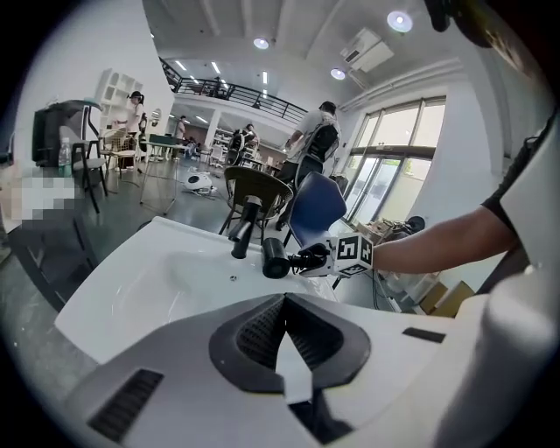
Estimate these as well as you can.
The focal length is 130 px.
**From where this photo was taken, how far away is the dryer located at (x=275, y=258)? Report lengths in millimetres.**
318 millimetres

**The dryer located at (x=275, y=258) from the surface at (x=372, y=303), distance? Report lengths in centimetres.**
143.8 centimetres

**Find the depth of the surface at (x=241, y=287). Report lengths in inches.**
12.4 inches

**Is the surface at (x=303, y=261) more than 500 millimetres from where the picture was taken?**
No

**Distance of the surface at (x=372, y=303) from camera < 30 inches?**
No

